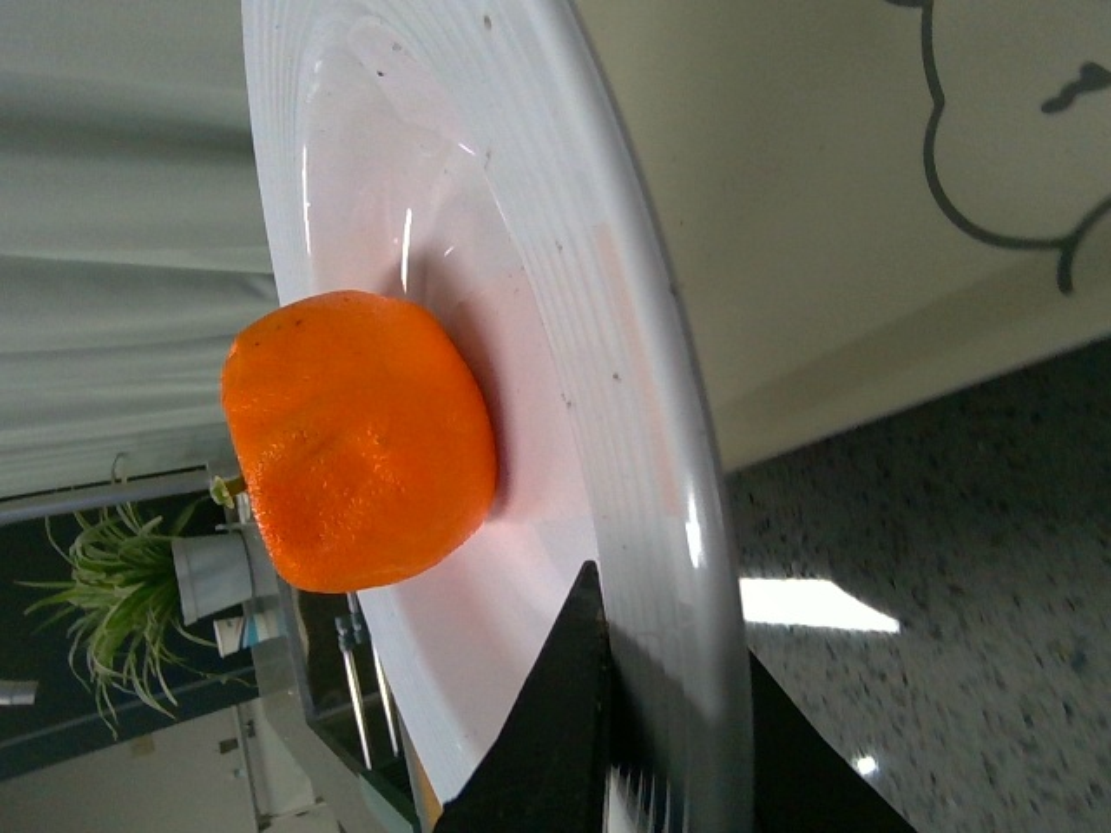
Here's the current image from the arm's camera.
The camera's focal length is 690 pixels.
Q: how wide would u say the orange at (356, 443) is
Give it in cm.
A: 5.2
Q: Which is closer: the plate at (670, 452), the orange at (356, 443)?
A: plate
